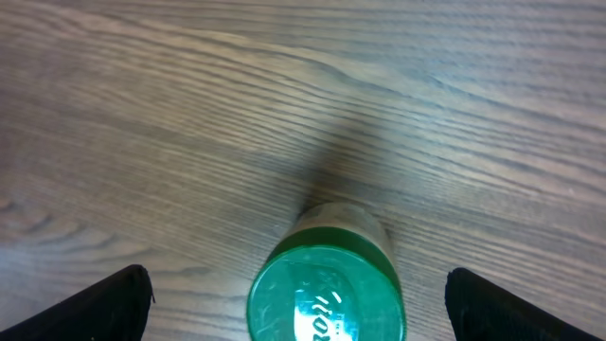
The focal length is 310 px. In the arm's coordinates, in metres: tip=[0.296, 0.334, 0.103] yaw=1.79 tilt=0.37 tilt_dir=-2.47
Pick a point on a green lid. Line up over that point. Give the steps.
Green lid: at (325, 298)
Spot straight below the gripper: (309, 256)
Gap right in the picture ≈ 0.006 m
Gap up in the picture ≈ -0.016 m
Picture right, in the arm's axes = (cos(yaw), sin(yaw)) = (cos(1.79), sin(1.79)) = (-0.217, 0.976)
Picture up, in the arm's axes = (-sin(yaw), cos(yaw)) = (-0.976, -0.217)
Move = gap right · picture right + gap up · picture up = 0.006 · (-0.217, 0.976) + (-0.016) · (-0.976, -0.217) = (0.014, 0.009) m
Target = tip + move = (0.296, 0.334) + (0.014, 0.009) = (0.310, 0.343) m
Distance to move = √(0.014² + 0.009²) = 0.017 m
Lined up already (within 0.02 m)? 0.017 < 0.02, so yes
